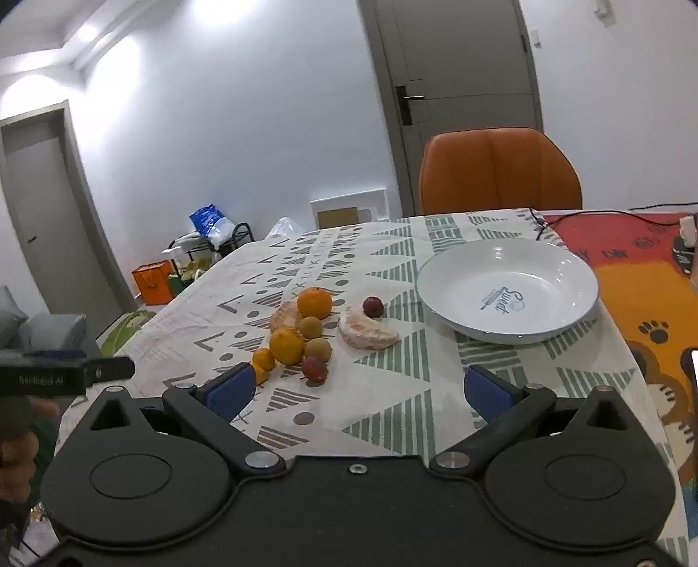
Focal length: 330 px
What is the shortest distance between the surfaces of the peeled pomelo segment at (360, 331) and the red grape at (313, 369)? about 4 cm
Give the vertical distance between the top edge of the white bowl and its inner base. about 3 cm
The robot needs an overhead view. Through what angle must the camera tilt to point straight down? about 63 degrees
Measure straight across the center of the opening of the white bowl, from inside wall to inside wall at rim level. about 19 cm
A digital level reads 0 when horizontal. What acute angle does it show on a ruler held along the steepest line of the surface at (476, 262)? about 39 degrees
